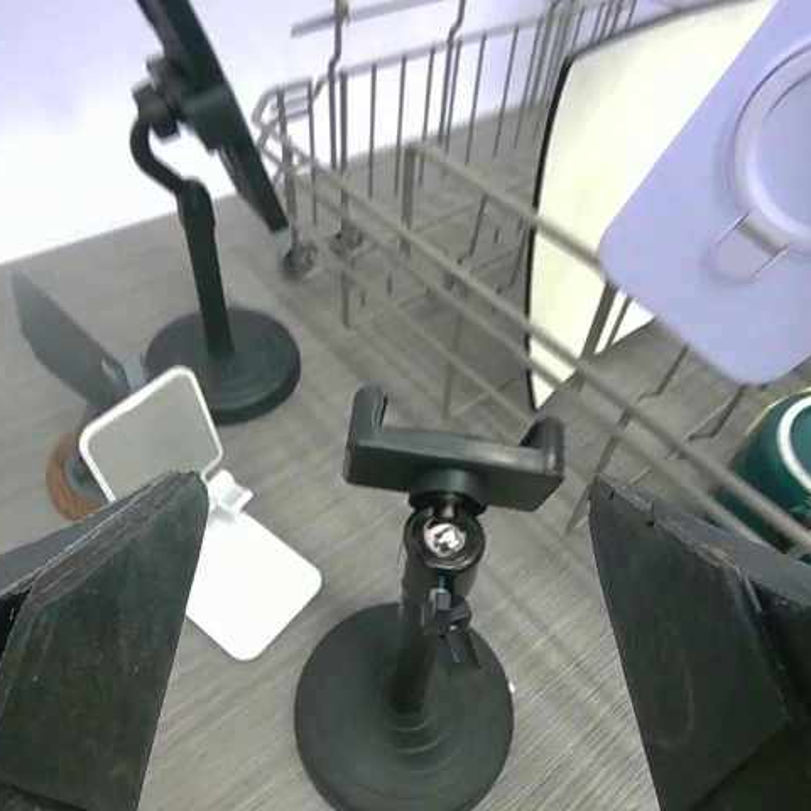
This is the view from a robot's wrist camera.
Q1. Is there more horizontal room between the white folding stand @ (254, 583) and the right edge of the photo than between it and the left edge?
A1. yes

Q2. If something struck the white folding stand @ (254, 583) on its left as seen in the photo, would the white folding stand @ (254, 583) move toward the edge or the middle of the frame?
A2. the middle

